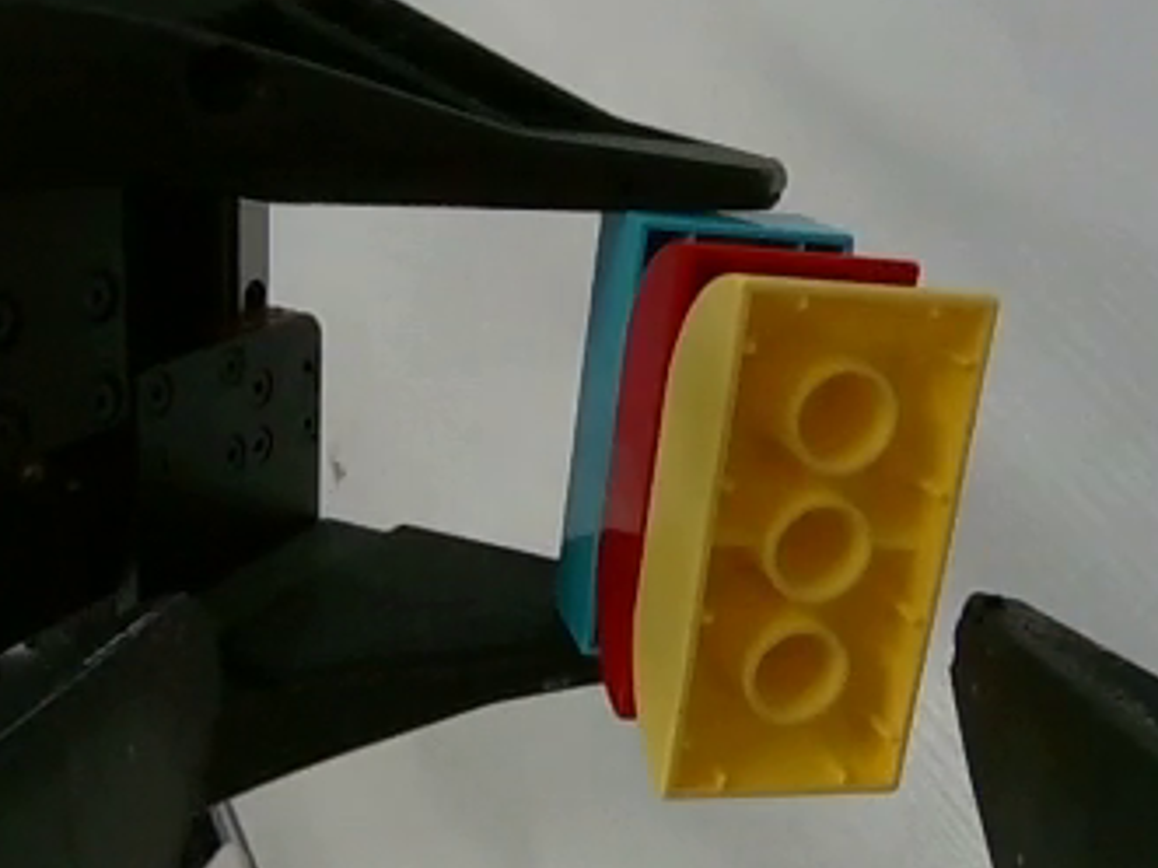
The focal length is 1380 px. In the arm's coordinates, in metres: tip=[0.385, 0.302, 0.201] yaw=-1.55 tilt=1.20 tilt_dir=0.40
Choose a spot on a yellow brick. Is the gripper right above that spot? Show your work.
Yellow brick: pixel (816, 533)
Going straight down, the gripper lands at: (678, 626)
Offset right in the image ≈ 0.013 m
Offset up in the image ≈ 0.011 m
Image right, in the arm's axes = (cos(yaw), sin(yaw)) = (cos(-1.55), sin(-1.55)) = (0.021, -1.000)
Image up, in the arm's axes = (-sin(yaw), cos(yaw)) = (1.000, 0.021)
Move = offset right · image right + offset up · image up = 0.013 · (0.021, -1.000) + 0.011 · (1.000, 0.021) = (0.011, -0.013) m
New position = tip + move = (0.385, 0.302) + (0.011, -0.013) = (0.396, 0.289) m
Distance to move = √(0.011² + (-0.013)²) = 0.017 m
Lined up (within 0.02 m)? 0.017 < 0.02, so yes
